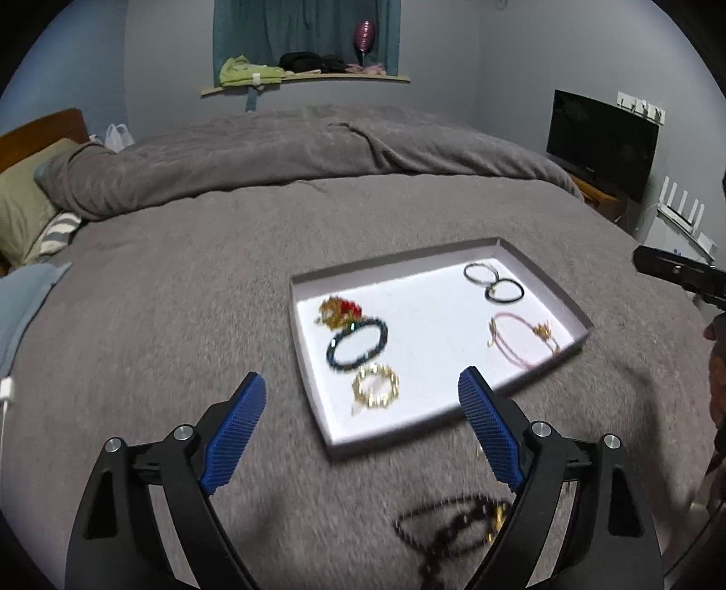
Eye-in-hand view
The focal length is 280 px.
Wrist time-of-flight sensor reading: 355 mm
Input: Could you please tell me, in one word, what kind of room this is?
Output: Bedroom
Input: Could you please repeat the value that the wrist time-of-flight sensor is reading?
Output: 355 mm
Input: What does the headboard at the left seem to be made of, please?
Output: Brown wood
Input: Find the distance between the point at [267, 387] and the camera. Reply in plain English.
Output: Looks like 9.0 inches.
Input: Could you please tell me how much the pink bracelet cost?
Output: I can't tell from the photo.
